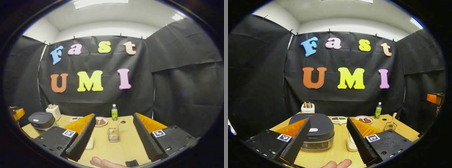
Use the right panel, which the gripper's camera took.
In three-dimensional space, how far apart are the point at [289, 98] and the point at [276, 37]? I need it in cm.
100.3 centimetres
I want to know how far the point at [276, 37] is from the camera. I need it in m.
0.592 metres
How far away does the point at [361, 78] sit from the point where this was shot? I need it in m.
0.945 metres
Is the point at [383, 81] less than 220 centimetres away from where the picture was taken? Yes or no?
yes
